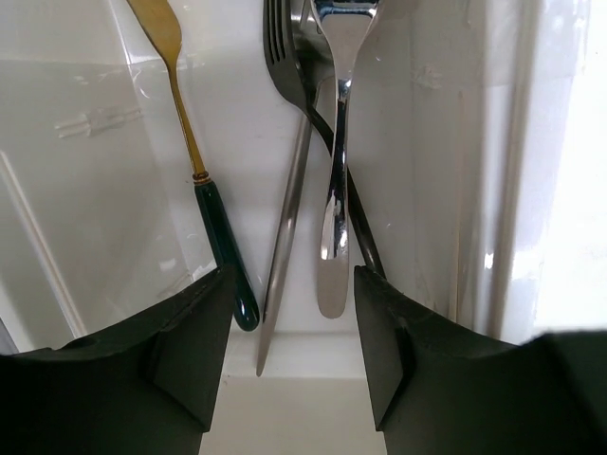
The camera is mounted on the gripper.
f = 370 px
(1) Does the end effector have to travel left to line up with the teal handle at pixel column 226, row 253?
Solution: yes
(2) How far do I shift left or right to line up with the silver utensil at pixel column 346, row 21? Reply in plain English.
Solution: For the silver utensil at pixel column 346, row 21: 2 cm to the right.
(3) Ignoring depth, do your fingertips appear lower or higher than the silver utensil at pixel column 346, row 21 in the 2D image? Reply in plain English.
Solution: In the 2D image, the fingertips appear lower than the silver utensil at pixel column 346, row 21.
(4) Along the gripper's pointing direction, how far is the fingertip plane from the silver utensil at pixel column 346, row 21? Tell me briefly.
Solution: 5 cm.
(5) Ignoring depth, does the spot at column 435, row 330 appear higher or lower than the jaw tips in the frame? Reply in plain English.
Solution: In the frame, the spot at column 435, row 330 appears lower than the jaw tips.
